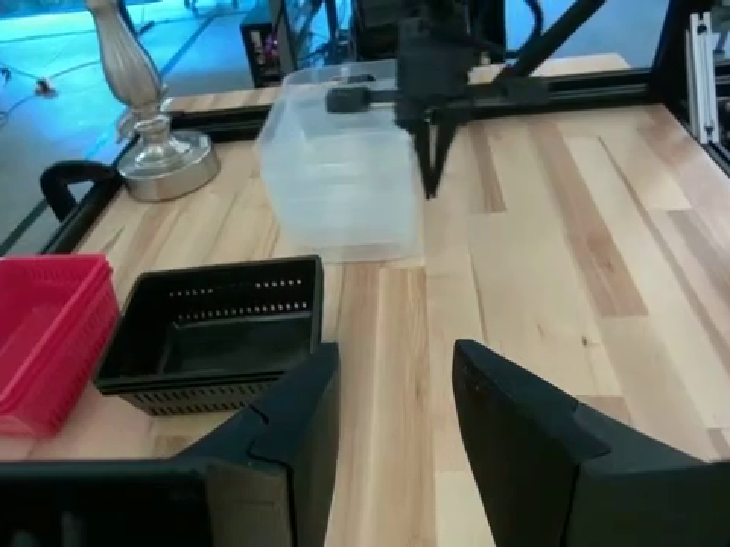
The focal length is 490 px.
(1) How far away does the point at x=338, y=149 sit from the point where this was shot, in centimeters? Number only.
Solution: 43.9
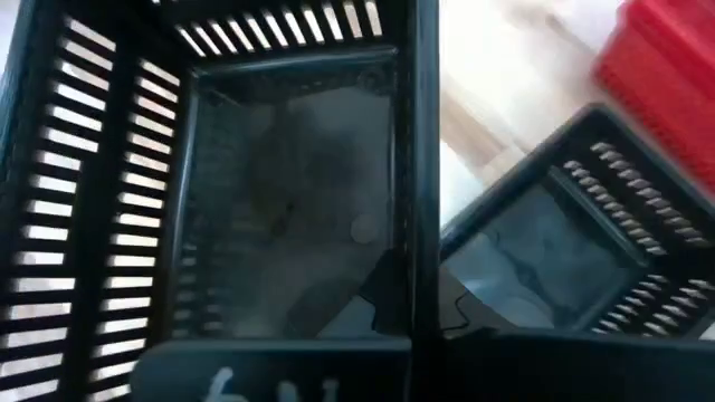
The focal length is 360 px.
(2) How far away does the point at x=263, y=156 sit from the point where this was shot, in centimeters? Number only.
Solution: 15.5
